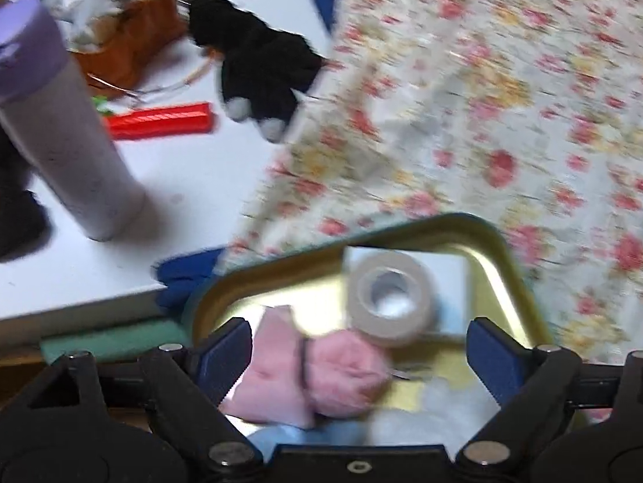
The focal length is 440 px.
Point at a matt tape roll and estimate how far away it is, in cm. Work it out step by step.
Position in the image: (397, 279)
Endpoints: (390, 251), (390, 347)
Size in pixels = 347 - 251 = 96 px
Real size: about 4.9 cm
Distance = focal length * real size / size in pixels = 440 * 4.9 / 96 = 22.5 cm
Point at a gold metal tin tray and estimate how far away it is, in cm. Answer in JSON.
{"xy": [306, 281], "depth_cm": 26.4}
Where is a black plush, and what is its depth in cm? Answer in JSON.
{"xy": [264, 63], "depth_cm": 36.3}
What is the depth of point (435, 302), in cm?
21.1
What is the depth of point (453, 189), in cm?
30.0
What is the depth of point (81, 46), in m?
0.323
